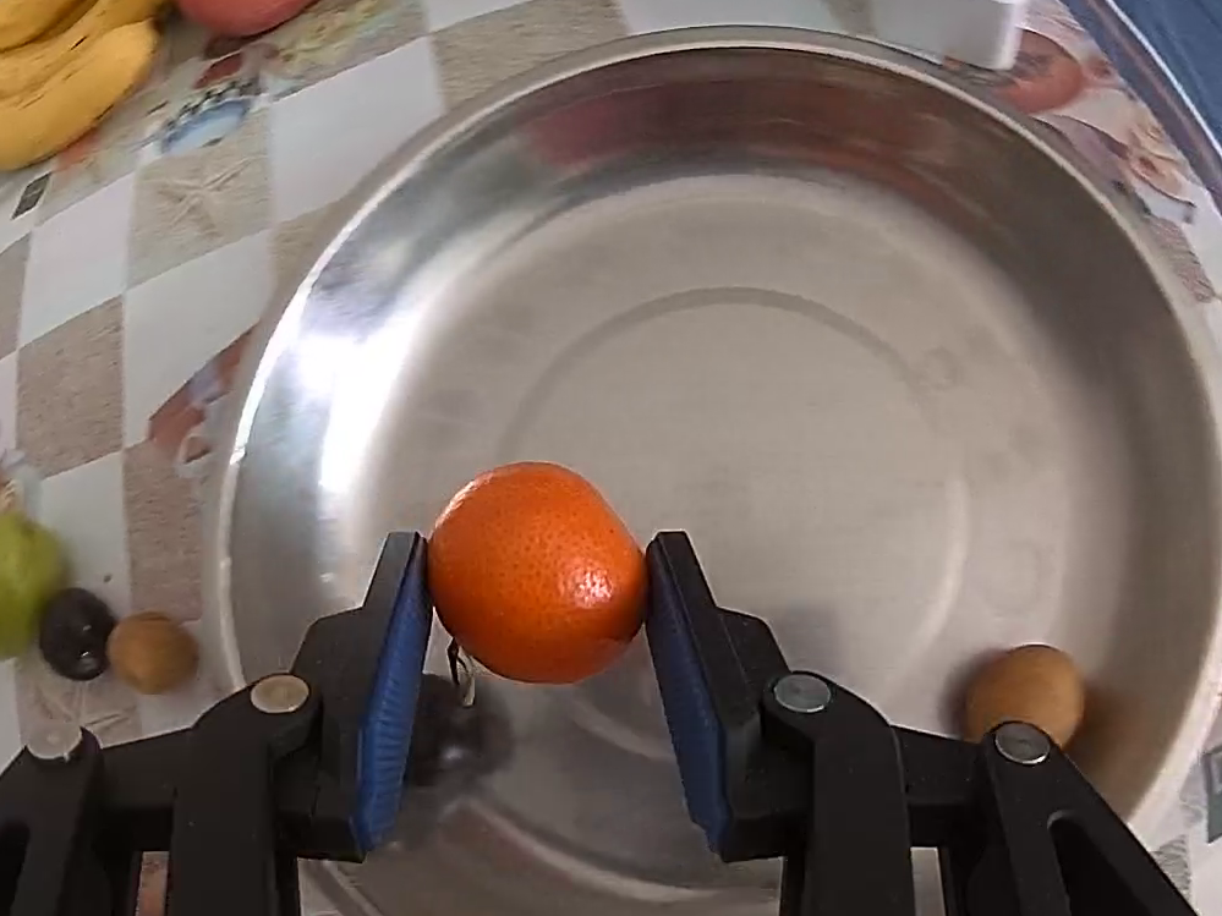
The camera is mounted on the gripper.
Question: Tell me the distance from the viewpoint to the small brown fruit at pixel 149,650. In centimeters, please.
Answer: roughly 17.1 centimeters

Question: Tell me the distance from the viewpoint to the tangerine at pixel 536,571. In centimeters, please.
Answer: roughly 10.4 centimeters

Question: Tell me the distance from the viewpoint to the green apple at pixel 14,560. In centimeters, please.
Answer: roughly 18.7 centimeters

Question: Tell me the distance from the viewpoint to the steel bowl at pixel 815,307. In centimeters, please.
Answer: roughly 17.9 centimeters

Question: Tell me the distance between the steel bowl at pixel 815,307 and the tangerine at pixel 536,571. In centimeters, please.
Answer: roughly 11.2 centimeters

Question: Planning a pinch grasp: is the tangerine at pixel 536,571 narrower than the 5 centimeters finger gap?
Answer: yep

